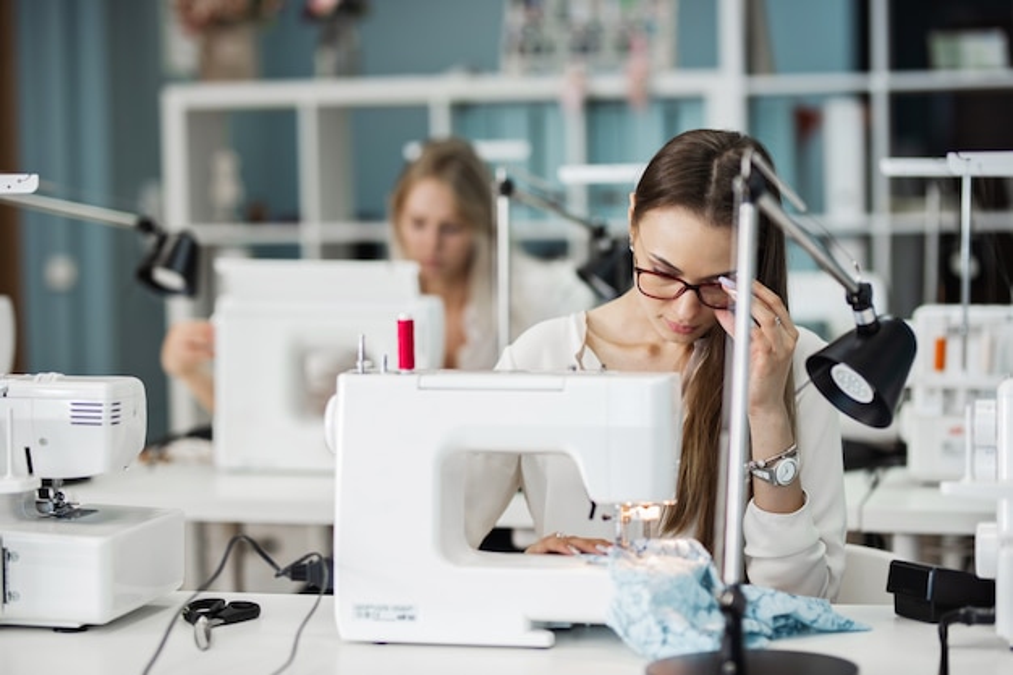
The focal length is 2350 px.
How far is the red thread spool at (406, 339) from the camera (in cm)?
266.0
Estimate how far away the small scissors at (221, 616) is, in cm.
273.6
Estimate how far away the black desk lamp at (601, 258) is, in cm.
406.6
